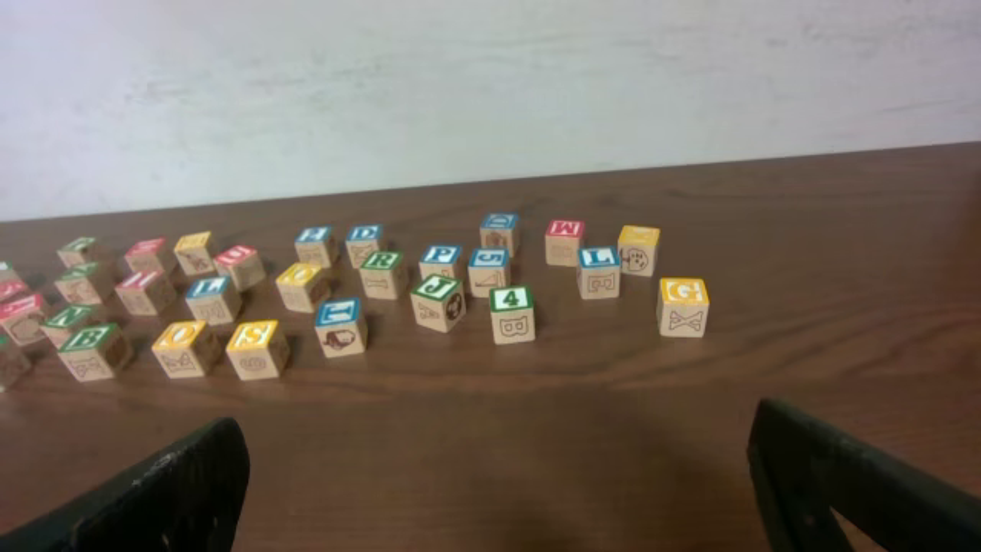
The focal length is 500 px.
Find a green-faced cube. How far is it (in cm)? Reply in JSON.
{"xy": [97, 351], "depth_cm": 36.5}
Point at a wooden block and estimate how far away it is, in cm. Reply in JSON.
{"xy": [682, 296], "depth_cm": 34.1}
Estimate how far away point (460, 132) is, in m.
0.587
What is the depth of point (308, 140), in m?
0.600
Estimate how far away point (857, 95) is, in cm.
54.2
